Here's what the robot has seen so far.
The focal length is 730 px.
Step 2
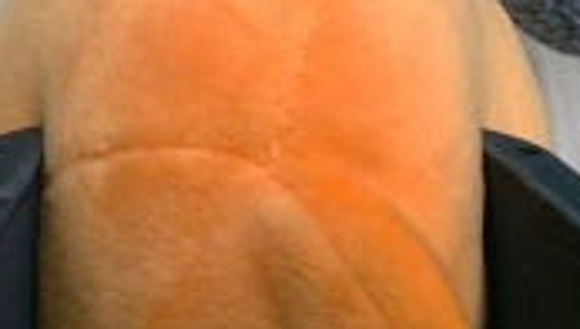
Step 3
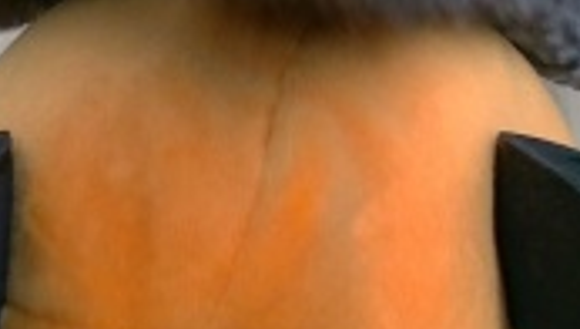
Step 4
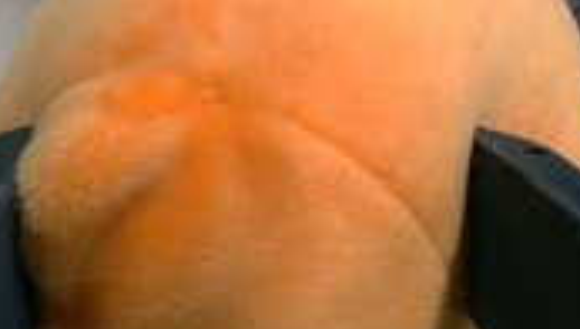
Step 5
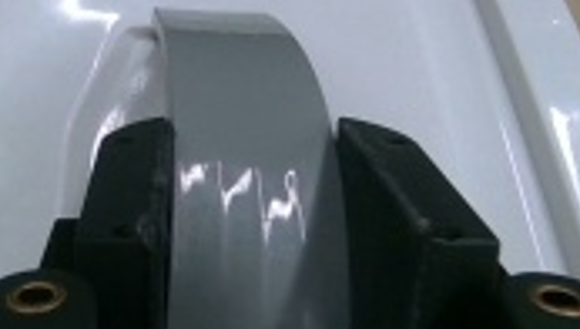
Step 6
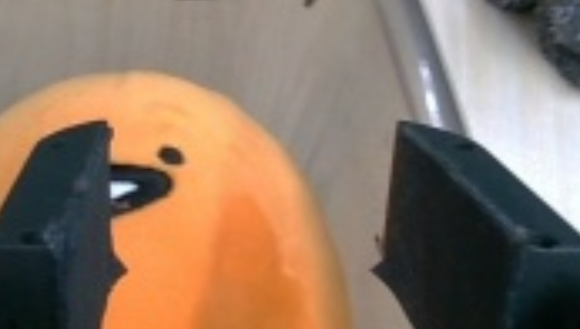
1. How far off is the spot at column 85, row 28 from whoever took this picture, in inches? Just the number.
7.9
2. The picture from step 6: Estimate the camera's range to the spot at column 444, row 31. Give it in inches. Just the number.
13.2
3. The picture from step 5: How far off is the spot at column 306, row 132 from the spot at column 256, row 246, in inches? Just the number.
0.9
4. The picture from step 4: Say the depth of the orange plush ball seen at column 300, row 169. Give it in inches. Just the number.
3.1
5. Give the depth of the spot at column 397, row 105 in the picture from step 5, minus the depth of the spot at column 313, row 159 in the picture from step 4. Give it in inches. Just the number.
8.8
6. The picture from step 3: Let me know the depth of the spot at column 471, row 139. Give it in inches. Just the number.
3.7
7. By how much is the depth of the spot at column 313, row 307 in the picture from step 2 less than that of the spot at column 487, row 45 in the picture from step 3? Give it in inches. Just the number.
1.3
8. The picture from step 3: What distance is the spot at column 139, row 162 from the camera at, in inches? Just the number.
3.3
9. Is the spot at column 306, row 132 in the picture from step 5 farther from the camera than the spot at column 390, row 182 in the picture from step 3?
yes
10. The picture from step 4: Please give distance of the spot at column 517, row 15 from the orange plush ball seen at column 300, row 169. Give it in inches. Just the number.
1.7
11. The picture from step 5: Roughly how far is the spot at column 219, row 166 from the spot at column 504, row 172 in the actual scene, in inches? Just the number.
8.3
